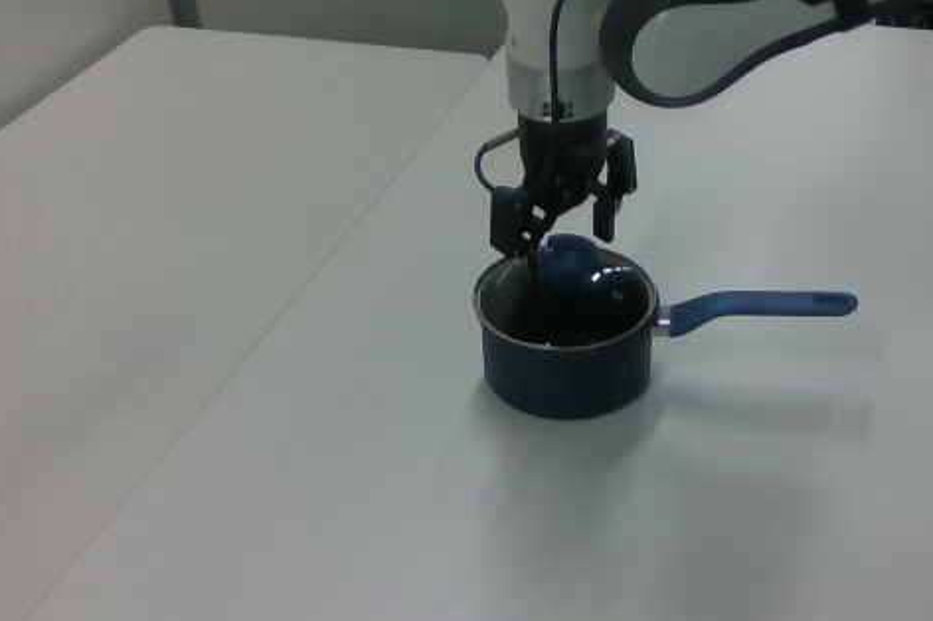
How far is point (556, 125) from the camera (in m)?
0.965
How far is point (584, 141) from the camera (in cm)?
97.1
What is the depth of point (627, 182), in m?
1.073
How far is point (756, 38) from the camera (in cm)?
80.2
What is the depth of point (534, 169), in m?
0.995
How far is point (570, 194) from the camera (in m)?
1.020
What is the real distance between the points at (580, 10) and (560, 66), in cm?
4.7
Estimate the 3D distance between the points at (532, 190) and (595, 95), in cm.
10.4
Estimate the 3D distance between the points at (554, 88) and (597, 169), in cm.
12.9
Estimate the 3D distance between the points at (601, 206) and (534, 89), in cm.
18.2
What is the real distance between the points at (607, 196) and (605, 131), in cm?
8.5
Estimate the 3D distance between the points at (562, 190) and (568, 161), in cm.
4.0
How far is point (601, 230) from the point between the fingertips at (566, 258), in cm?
4.4
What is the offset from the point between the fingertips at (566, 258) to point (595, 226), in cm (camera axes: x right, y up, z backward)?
2.9, 3.0, -1.7
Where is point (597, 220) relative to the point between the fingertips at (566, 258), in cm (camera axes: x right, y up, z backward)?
3.0, 3.5, -1.0
